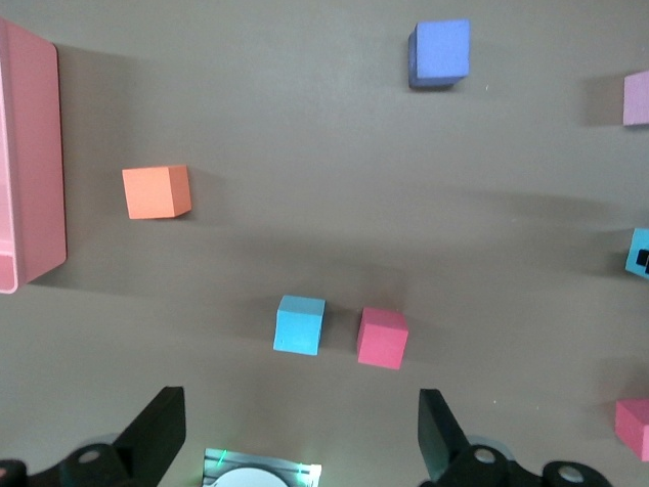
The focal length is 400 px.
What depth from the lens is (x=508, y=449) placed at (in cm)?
63.1

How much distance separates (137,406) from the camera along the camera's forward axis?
2.128ft

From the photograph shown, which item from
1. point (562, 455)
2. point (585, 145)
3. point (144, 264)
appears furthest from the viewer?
point (562, 455)

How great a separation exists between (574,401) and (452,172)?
412 mm

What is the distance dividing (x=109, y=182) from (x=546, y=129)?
0.600 m

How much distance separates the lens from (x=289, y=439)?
649mm

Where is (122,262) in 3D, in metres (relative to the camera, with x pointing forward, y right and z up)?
(0.589, -0.300, -0.028)

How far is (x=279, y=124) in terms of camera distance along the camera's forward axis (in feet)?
1.740

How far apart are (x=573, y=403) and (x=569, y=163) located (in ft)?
1.223

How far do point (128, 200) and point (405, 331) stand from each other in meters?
0.398

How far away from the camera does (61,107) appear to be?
0.541m

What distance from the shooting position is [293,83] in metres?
0.518

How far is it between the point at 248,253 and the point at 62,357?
0.358 metres

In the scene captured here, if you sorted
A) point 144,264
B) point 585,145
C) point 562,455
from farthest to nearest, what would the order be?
point 562,455 → point 144,264 → point 585,145

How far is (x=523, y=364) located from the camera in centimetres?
59.5

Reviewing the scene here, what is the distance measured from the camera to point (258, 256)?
57.6cm

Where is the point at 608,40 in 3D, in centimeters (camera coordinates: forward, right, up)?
(48.6, 35.1, 25.1)

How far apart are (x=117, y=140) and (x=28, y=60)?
12.4 cm

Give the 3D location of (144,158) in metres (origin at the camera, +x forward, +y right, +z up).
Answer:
(0.550, -0.249, 0.118)

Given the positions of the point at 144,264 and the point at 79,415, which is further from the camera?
the point at 79,415

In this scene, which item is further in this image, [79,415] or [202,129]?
[79,415]

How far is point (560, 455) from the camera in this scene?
63.1cm

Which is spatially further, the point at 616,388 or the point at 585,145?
the point at 616,388
